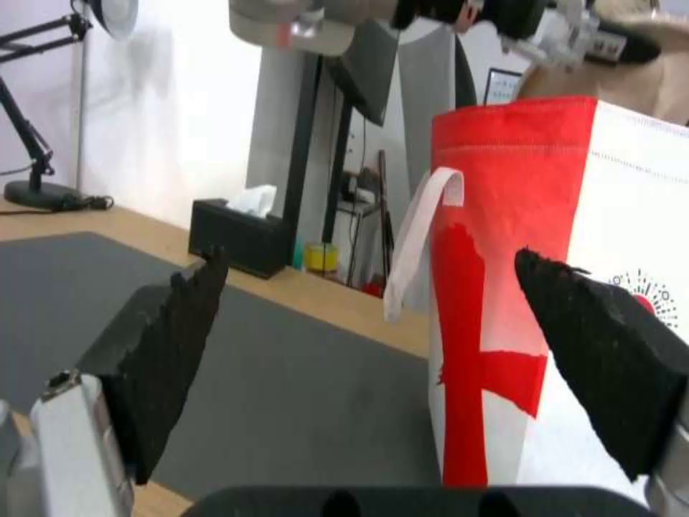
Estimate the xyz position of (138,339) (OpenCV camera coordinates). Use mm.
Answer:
(-46, 14, 78)

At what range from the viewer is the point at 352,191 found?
2.371m

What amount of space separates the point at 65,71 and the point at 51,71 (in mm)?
44

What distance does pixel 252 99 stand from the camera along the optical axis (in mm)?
957

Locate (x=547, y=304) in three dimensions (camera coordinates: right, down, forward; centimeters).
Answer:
(6.5, 1.2, 11.0)

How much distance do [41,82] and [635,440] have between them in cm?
142.4

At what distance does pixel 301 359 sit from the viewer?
55.0 centimetres

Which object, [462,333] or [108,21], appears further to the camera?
[108,21]

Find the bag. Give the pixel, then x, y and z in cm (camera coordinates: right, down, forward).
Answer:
[632, 216], at (19.1, -1.9, 22.8)

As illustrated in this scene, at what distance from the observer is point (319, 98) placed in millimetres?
1255

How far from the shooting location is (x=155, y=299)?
0.089 metres

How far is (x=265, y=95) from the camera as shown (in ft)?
3.288

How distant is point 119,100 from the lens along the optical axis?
41.18 inches

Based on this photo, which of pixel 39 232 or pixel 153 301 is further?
pixel 39 232

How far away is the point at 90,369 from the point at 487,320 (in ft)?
0.846

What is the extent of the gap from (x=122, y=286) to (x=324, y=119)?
3.036 feet

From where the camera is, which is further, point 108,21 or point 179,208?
point 179,208

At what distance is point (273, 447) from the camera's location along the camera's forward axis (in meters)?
0.381
